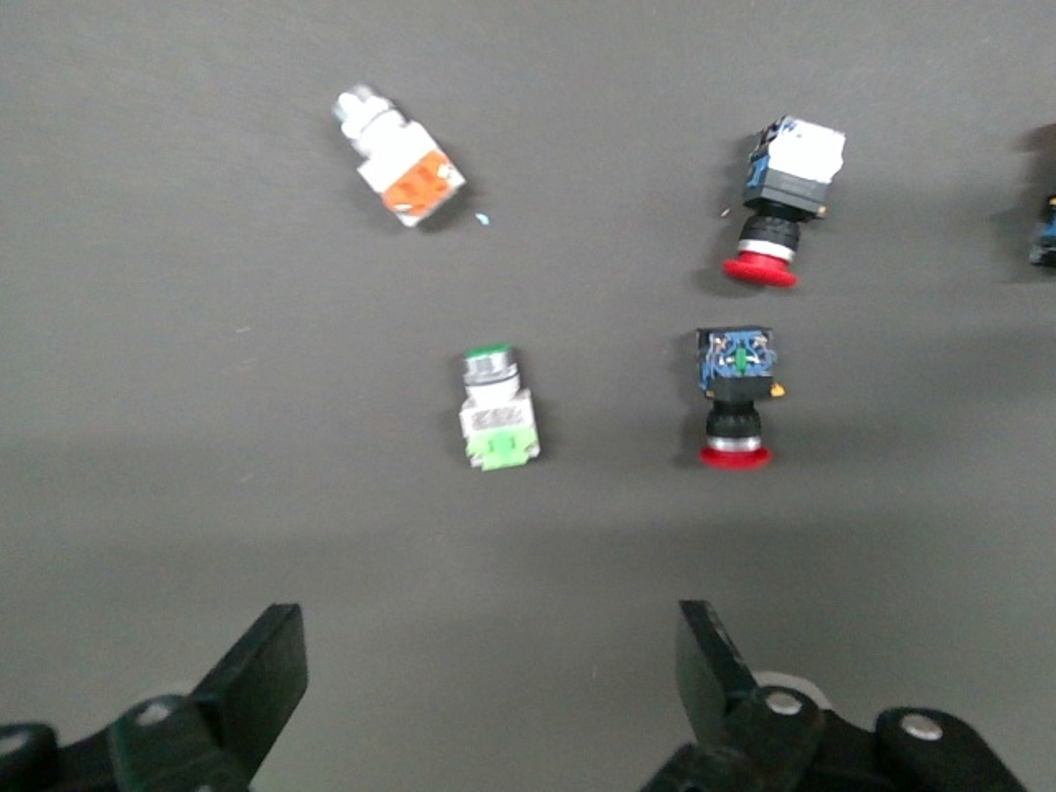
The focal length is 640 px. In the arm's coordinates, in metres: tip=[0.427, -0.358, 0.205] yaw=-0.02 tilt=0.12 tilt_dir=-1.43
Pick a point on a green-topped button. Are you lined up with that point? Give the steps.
Green-topped button: at (497, 408)
Going straight down, the gripper lands at: (506, 451)
Error right in the image ≈ -0.004 m
Error up in the image ≈ 0.024 m
Image right, in the arm's axes = (cos(yaw), sin(yaw)) = (cos(-0.02), sin(-0.02)) = (1.000, -0.020)
Image up, in the arm's axes = (-sin(yaw), cos(yaw)) = (0.020, 1.000)
Move = error right * image right + error up * image up = -0.004 * (1.000, -0.020) + 0.024 * (0.020, 1.000) = (-0.004, 0.024) m
Target = tip + move = (0.427, -0.358) + (-0.004, 0.024) = (0.423, -0.334) m
Distance to move = sqrt((-0.004)^2 + 0.024^2) = 0.024 m
Lined up (within 0.02 m)? 0.024 >= 0.02, so no
